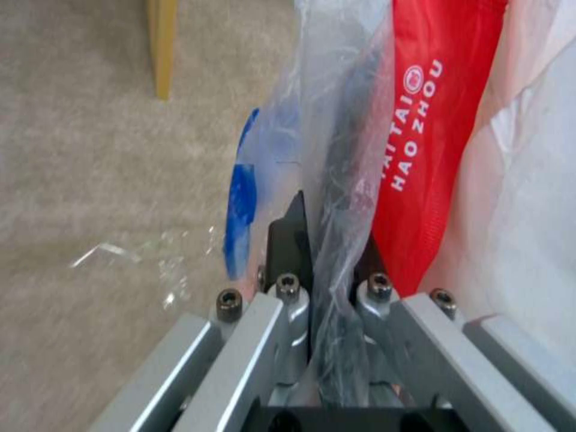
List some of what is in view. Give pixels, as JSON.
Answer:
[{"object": "wrapper", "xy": [438, 138]}, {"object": "clear bag", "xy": [335, 180]}]

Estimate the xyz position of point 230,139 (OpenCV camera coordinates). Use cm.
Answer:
(-13.6, -13.6, 69.9)

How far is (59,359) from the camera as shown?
408 mm

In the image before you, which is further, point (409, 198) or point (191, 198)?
point (191, 198)

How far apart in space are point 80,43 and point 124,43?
89 millimetres

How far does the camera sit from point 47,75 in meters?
0.573

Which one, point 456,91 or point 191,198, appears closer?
point 456,91

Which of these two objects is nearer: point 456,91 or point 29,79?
point 456,91

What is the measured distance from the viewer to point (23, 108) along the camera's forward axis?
0.528m

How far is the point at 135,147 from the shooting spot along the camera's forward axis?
590mm

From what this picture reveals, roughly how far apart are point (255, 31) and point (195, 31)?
200 millimetres

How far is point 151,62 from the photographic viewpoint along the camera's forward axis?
699mm

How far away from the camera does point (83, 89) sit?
1.943ft

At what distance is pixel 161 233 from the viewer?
54.0 centimetres

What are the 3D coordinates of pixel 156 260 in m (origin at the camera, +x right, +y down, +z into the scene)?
(-0.231, 0.060, 0.518)

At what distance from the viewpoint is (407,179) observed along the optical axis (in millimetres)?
140

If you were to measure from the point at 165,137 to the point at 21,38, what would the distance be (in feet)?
1.008

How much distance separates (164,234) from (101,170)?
14.9 centimetres
